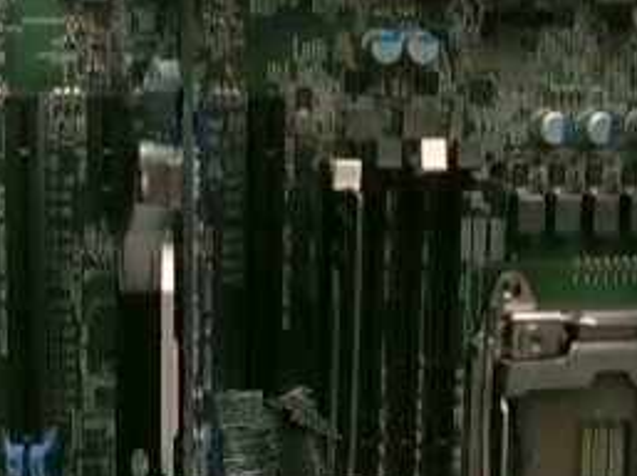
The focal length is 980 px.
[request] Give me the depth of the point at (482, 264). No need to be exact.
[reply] 27 cm
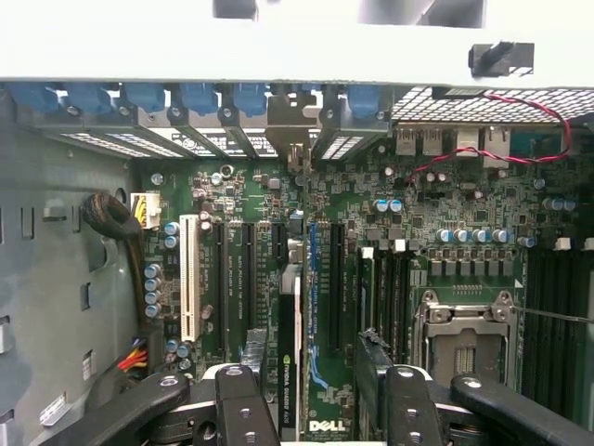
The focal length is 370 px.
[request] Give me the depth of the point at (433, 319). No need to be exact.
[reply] 26 cm
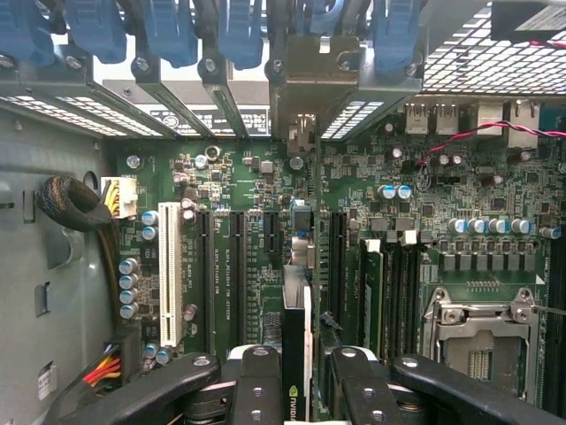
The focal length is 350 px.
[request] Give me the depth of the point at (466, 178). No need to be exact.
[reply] 22 cm
